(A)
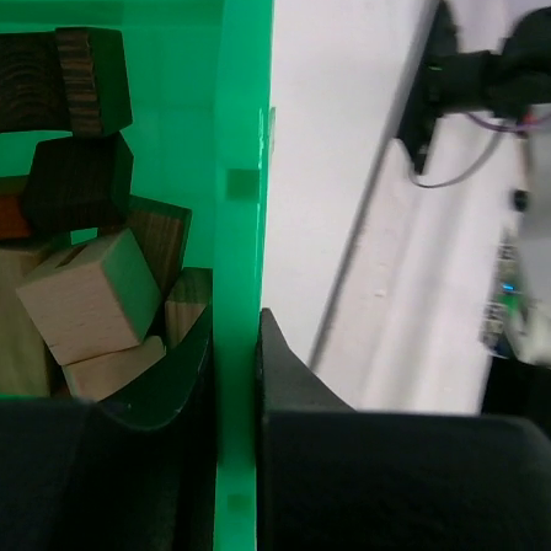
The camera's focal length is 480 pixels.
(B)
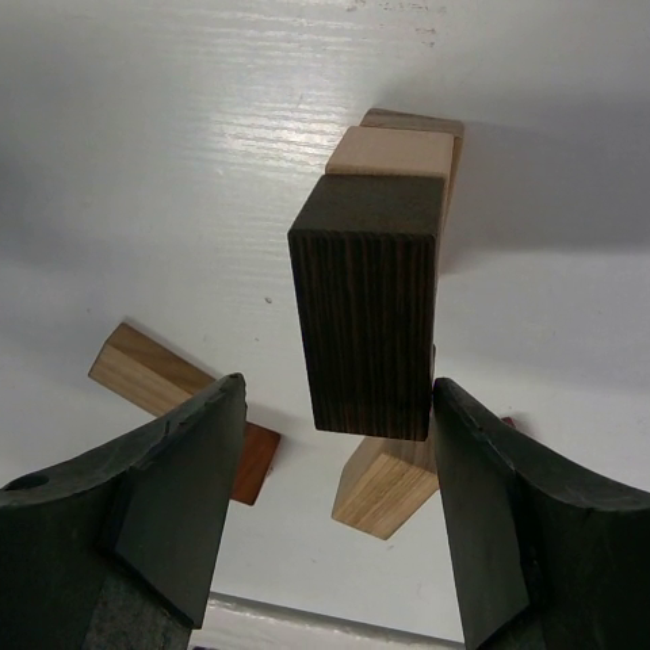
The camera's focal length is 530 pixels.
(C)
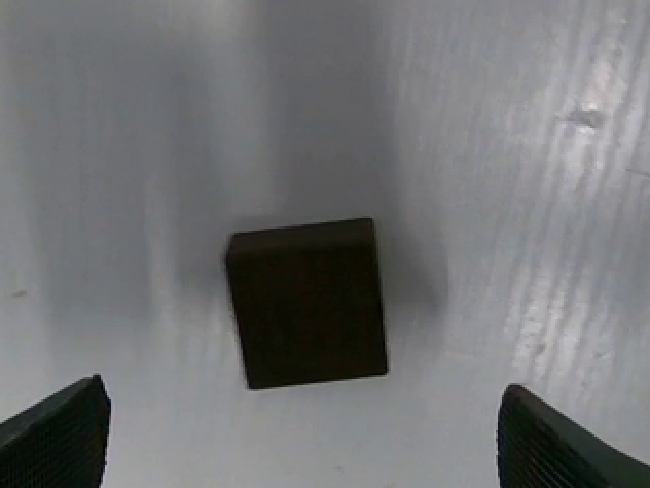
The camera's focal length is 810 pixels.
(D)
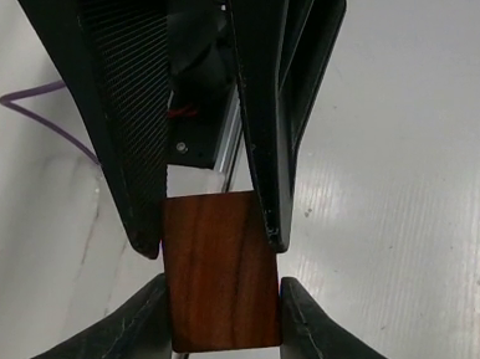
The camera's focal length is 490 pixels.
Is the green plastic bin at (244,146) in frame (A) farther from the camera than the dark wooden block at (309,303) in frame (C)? nope
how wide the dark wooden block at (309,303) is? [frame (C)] around 0.029 m
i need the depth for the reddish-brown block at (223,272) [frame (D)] around 0.129 m
